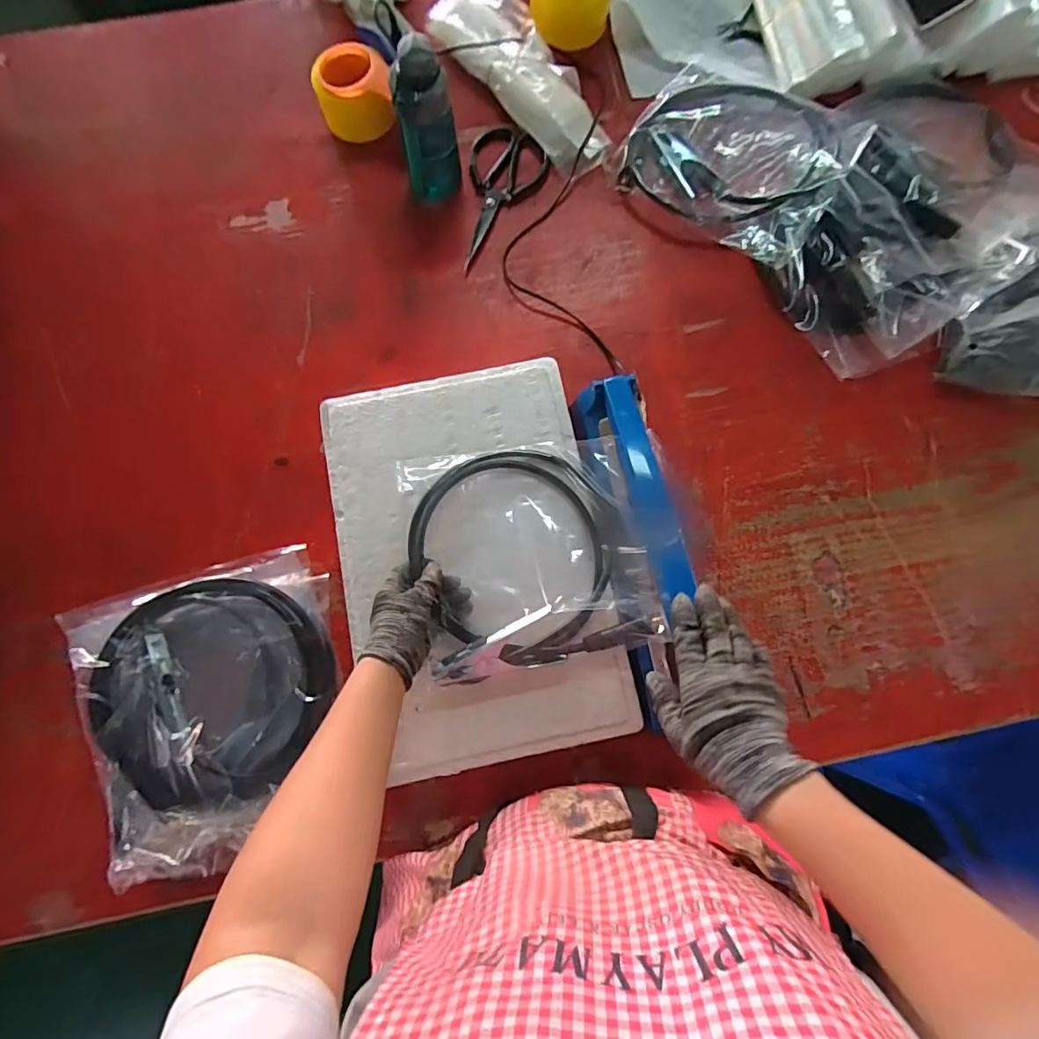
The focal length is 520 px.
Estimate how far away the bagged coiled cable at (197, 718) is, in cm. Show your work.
Endpoints: (166, 584), (221, 874)
True size ~ 31.0 cm
Apparent size = sqrt((221 - 166)**2 + (874 - 584)**2) = 295 px
Depth = focal length * true size / apparent size = 520 * 31.0 / 295 = 54.6 cm
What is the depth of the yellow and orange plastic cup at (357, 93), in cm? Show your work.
Endpoints: (353, 41), (353, 144)
True size ~ 14.2 cm
Apparent size = 144 - 41 = 103 px
Depth = focal length * true size / apparent size = 520 * 14.2 / 103 = 71.7 cm
